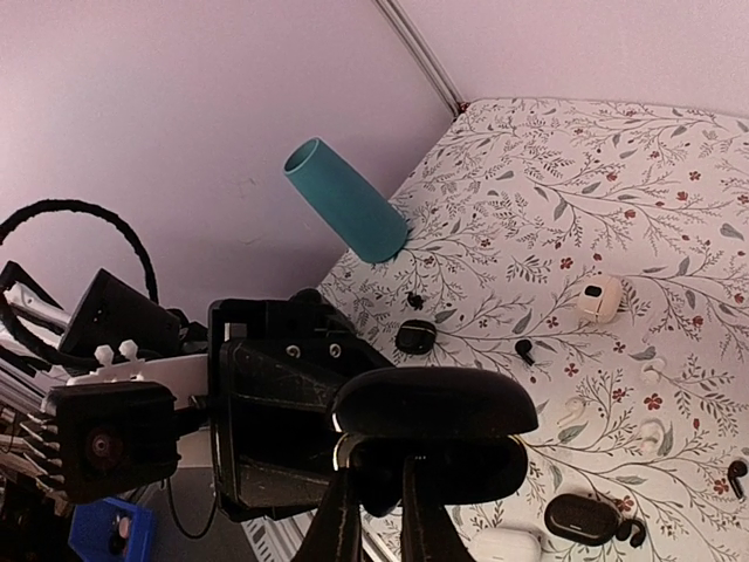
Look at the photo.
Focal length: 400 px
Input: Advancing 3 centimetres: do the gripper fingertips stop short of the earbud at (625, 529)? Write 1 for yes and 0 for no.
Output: 1
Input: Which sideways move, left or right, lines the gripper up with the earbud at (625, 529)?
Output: right
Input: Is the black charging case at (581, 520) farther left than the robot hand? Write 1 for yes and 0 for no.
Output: 0
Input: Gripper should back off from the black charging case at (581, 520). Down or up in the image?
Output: up
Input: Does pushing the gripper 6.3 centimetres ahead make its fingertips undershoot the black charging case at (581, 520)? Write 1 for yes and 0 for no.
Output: 1
